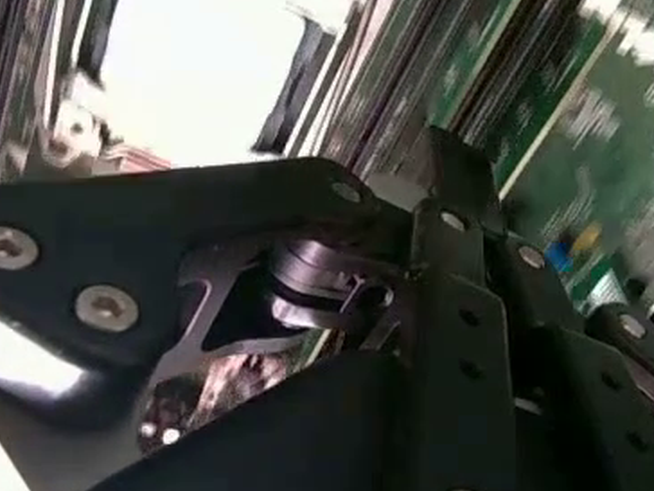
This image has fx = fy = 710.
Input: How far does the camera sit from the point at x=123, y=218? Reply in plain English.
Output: Its depth is about 90 mm.
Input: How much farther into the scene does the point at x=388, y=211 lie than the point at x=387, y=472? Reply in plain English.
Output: The gap is 57 mm.
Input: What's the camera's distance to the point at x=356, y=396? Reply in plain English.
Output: That's 84 mm.
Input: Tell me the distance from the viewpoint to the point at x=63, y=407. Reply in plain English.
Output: 75 mm.
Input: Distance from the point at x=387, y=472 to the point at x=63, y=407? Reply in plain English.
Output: About 33 mm, straight-line.
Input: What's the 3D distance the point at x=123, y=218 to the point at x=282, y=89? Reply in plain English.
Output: About 100 mm, straight-line.
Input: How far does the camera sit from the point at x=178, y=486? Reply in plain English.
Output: Somewhere near 67 mm.
